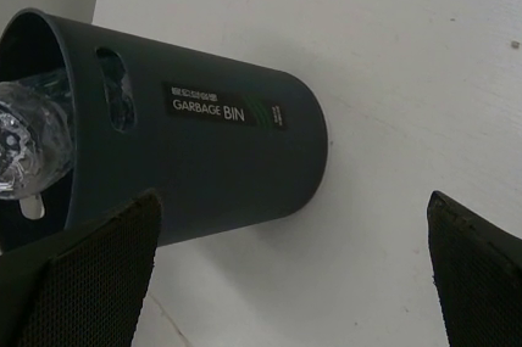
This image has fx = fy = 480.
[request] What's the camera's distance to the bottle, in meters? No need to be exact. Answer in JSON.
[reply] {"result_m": 0.28}
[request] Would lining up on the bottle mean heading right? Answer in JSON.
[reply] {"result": false}
